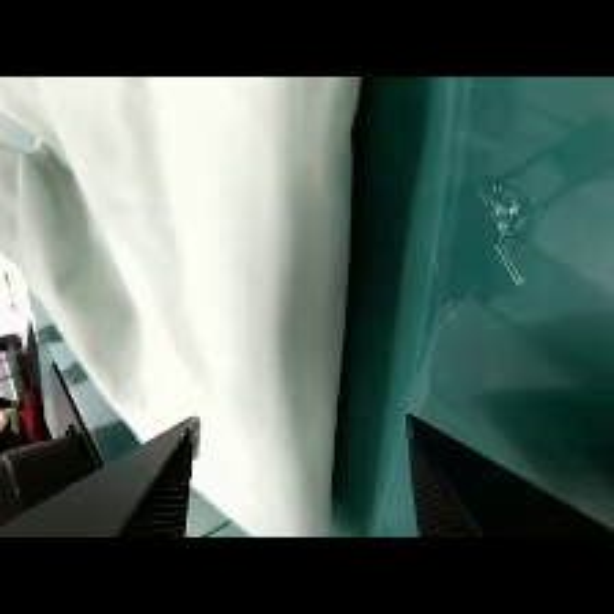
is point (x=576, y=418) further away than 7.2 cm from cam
Yes.
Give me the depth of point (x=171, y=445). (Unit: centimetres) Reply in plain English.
About 14.7 cm from the camera.
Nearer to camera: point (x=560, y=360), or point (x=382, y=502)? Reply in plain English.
Point (x=560, y=360), I think.
